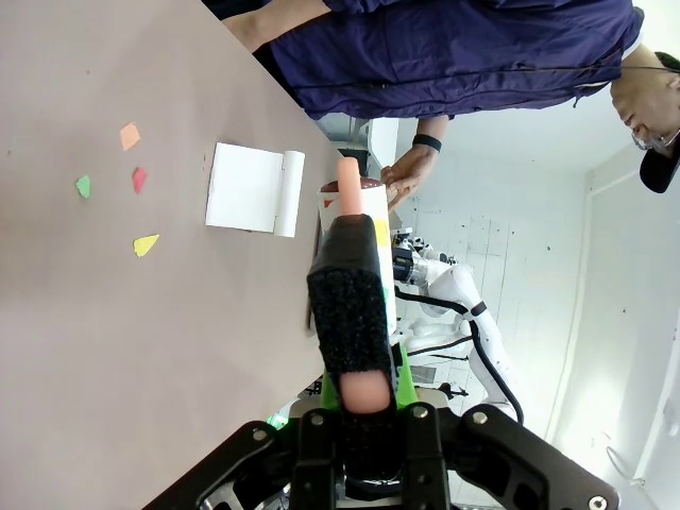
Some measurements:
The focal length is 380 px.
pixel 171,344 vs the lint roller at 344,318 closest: The lint roller at 344,318.
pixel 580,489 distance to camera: 6.5 cm.
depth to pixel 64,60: 20.3 cm.
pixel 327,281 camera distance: 9.1 cm.
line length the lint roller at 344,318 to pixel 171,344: 37.8 cm.
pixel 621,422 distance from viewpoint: 213.5 cm.
